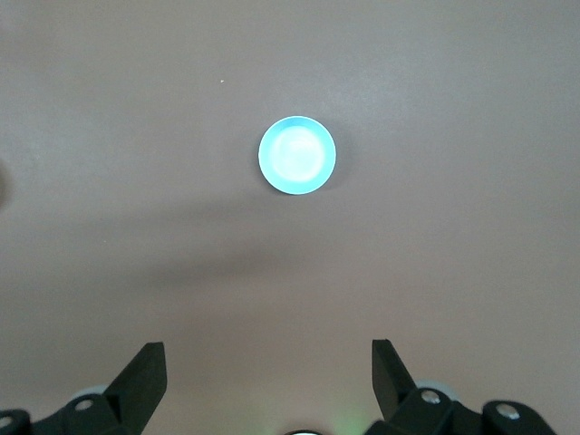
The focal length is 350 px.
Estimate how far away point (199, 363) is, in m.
0.67
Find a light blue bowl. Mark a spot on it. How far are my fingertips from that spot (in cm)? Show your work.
Where the fingertips would meet: at (269, 346), depth: about 16.4 cm
Light blue bowl: at (296, 154), depth: about 58.3 cm
Forward = object depth - fingertip depth = 58.3 - 16.4 = 41.9 cm
Right of the fingertips: about 1.8 cm
Down from the fingertips: about -16.7 cm
Total distance = sqrt(forward^2 + right^2 + down^2) = sqrt(41.9^2 + 1.8^2 + (-16.7)^2) = 45.1 cm
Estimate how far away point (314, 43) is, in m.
0.56
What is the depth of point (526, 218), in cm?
60.1
